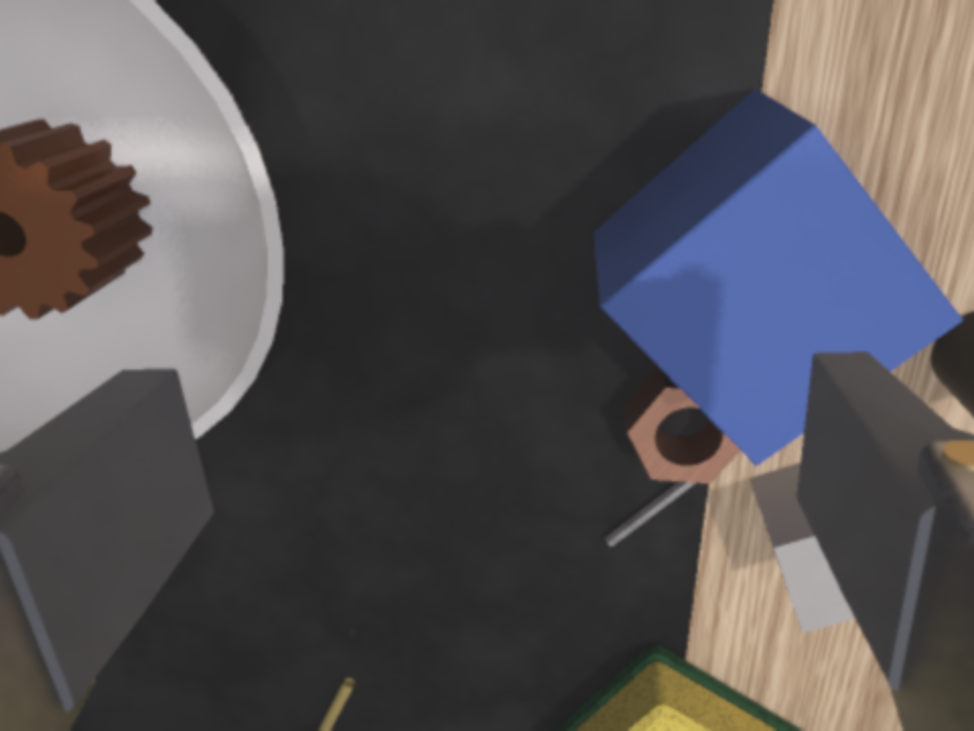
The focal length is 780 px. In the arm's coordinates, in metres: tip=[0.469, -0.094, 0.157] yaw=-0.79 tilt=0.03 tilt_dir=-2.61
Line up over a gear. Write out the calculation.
Gear: pixel (53, 210)
Spot straight below the gripper: (530, 242)
Gap right in the picture ≈ -0.089 m
Gap up in the picture ≈ 0.018 m
Picture right, in the arm's axes = (cos(yaw), sin(yaw)) = (cos(-0.79), sin(-0.79)) = (0.704, -0.710)
Picture up, in the arm's axes = (-sin(yaw), cos(yaw)) = (0.710, 0.704)
Move = gap right · picture right + gap up · picture up = -0.089 · (0.704, -0.710) + 0.018 · (0.710, 0.704) = (-0.050, 0.076) m
New position = tip + move = (0.469, -0.094) + (-0.050, 0.076) = (0.419, -0.018) m
Length of the move = √((-0.050)² + 0.076²) = 0.091 m
Lined up before the move (within 0.02 m)? 0.091 ≥ 0.02, so no
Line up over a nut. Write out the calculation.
Nut: pixel (668, 449)
Spot straight below the gripper: (530, 242)
Gap right in the picture ≈ 0.033 m
Gap up in the picture ≈ -0.052 m
Picture right, in the arm's axes = (cos(yaw), sin(yaw)) = (cos(-0.79), sin(-0.79)) = (0.704, -0.710)
Picture up, in the arm's axes = (-sin(yaw), cos(yaw)) = (0.710, 0.704)
Move = gap right · picture right + gap up · picture up = 0.033 · (0.704, -0.710) + (-0.052) · (0.710, 0.704) = (-0.014, -0.060) m
New position = tip + move = (0.469, -0.094) + (-0.014, -0.060) = (0.455, -0.154) m
Length of the move = √((-0.014)² + (-0.060)²) = 0.062 m
Lined up before the move (within 0.02 m)? 0.062 ≥ 0.02, so no
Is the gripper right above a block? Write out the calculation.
Block: pixel (761, 273)
Spot straight below the gripper: (530, 242)
Gap right in the picture ≈ 0.042 m
Gap up in the picture ≈ 0.009 m (as if seen from straight overhead; perspective puts the point's pixel below the landing spot)
Picture right, in the arm's axes = (cos(yaw), sin(yaw)) = (cos(-0.79), sin(-0.79)) = (0.704, -0.710)
Picture up, in the arm's axes = (-sin(yaw), cos(yaw)) = (0.710, 0.704)
Move = gap right · picture right + gap up · picture up = 0.042 · (0.704, -0.710) + 0.009 · (0.710, 0.704) = (0.036, -0.023) m
New position = tip + move = (0.469, -0.094) + (0.036, -0.023) = (0.505, -0.117) m
Length of the move = √(0.036² + (-0.023)²) = 0.043 m
Lined up (within 0.02 m)? 0.043 ≥ 0.02, so no
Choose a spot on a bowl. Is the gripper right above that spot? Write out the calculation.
Bowl: pixel (191, 214)
Spot straight below the gripper: (530, 242)
Gap right in the picture ≈ -0.074 m
Gap up in the picture ≈ 0.010 m
Picture right, in the arm's axes = (cos(yaw), sin(yaw)) = (cos(-0.79), sin(-0.79)) = (0.704, -0.710)
Picture up, in the arm's axes = (-sin(yaw), cos(yaw)) = (0.710, 0.704)
Move = gap right · picture right + gap up · picture up = -0.074 · (0.704, -0.710) + 0.010 · (0.710, 0.704) = (-0.045, 0.060) m
New position = tip + move = (0.469, -0.094) + (-0.045, 0.060) = (0.424, -0.034) m
Length of the move = √((-0.045)² + 0.060²) = 0.075 m
Lined up (within 0.02 m)? 0.075 ≥ 0.02, so no
